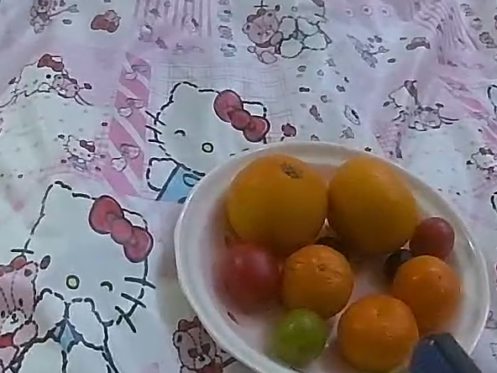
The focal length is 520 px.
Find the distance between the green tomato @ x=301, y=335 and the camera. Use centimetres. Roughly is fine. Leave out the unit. 25
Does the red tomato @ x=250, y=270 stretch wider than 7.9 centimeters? No
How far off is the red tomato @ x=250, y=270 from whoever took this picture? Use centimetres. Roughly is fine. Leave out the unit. 28
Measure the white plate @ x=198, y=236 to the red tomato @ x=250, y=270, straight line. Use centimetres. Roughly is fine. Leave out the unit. 4
